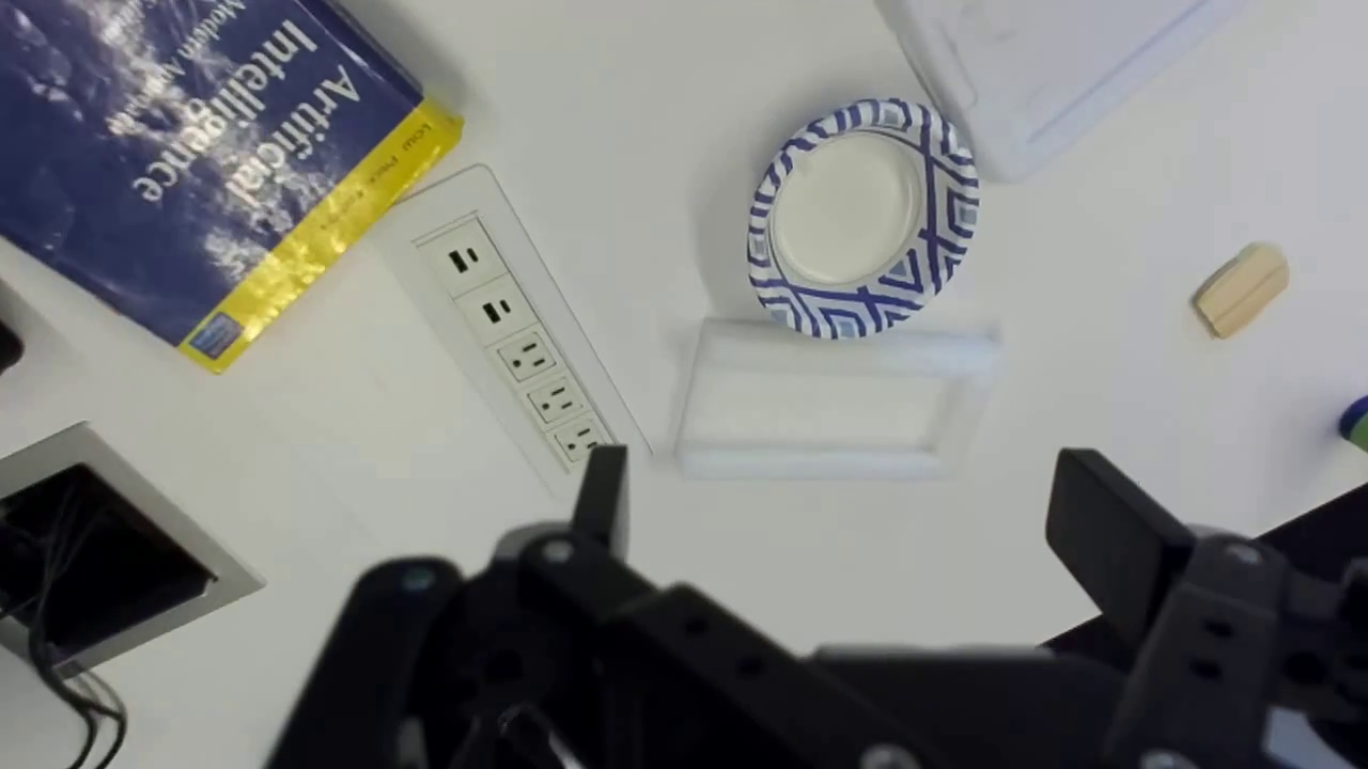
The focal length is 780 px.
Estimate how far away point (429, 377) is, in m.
0.493
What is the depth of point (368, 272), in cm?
45.0
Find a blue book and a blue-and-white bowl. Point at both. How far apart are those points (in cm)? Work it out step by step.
Blue book: at (220, 131), depth ≈ 35.7 cm
Blue-and-white bowl: at (828, 311), depth ≈ 50.9 cm
Gap in the image plane ≈ 31.1 cm
Depth gap = 50.9 - 35.7 = 15.2 cm
Straight-line distance = √(gap in the image plane² + depth gap²) = √(31.1² + 15.2²) = 34.6 cm
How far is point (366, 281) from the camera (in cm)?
45.2
